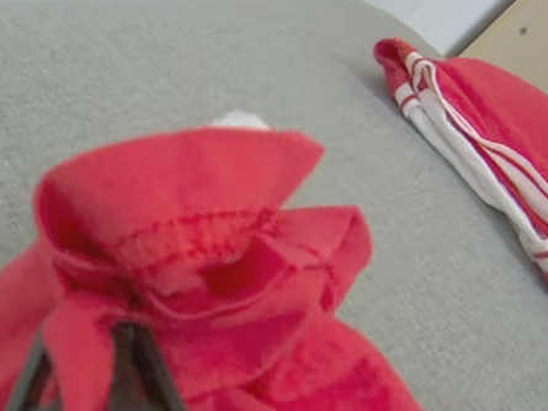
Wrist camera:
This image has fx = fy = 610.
> How far does the spot at <48, 92> lie from the point of view of this shot? Reply in plain English.
The distance between the camera and the spot at <48, 92> comes out to 24.8 cm.
> I need the depth offset of the spot at <520, 7> relative to the spot at <461, 84>, please. Reply in plain English.
From the viewpoint, the spot at <520, 7> is farther than the spot at <461, 84> by approximately 90.5 cm.
> Is the spot at <51, 145> nearer than 10 cm to the camera or not?
No
